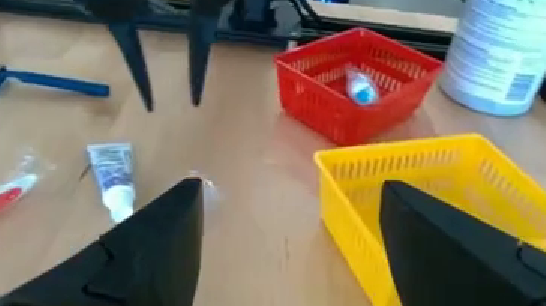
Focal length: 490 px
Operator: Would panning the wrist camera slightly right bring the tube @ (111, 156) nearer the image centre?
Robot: No
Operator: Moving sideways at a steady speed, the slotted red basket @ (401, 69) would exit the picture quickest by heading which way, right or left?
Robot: Right
